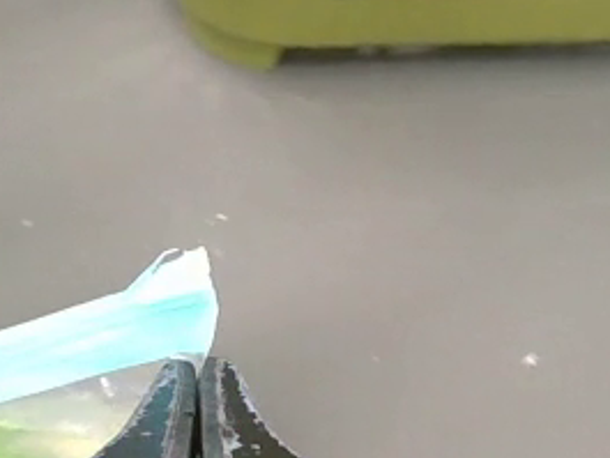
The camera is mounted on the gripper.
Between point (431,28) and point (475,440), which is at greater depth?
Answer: Point (431,28).
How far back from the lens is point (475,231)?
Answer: 44.7 cm.
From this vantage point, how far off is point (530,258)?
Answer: 44.1 cm.
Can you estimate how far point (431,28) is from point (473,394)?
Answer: 19.4 cm.
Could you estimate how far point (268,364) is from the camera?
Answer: 39.1 cm.
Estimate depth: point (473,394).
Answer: 39.3 cm.
